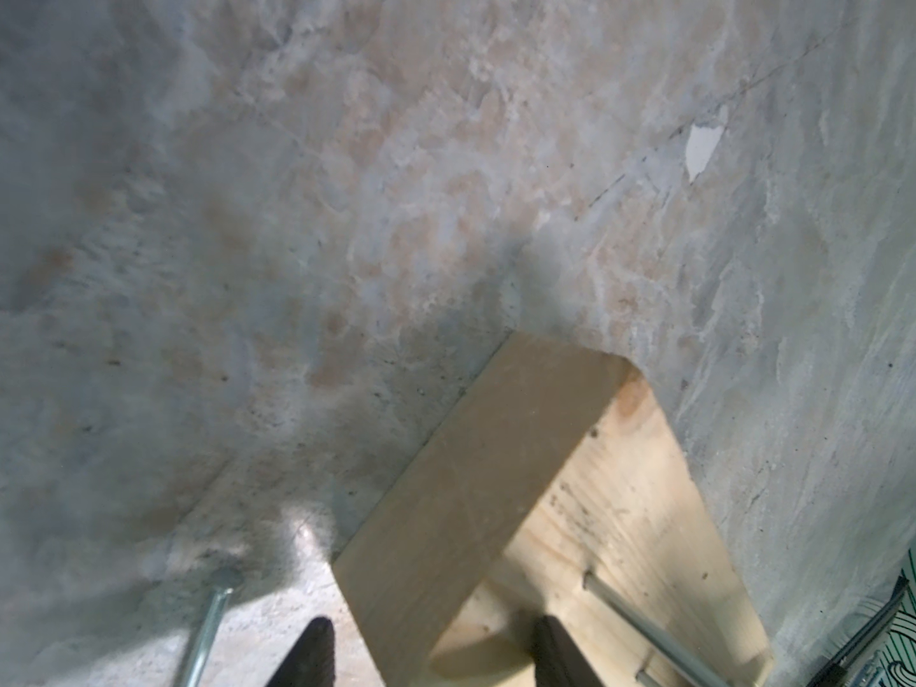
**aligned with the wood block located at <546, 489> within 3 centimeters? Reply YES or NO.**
NO

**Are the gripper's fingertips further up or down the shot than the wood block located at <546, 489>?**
down

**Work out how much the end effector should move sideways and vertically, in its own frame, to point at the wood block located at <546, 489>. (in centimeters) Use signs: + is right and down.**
(2.3, -3.3)

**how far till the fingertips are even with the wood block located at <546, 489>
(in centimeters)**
0.5

